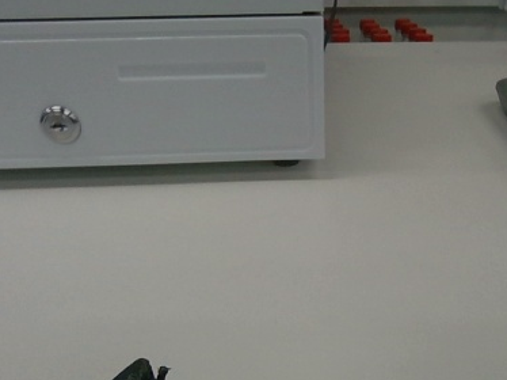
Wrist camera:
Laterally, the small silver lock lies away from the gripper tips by 149mm to the left.
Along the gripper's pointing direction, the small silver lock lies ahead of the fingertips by 208mm.
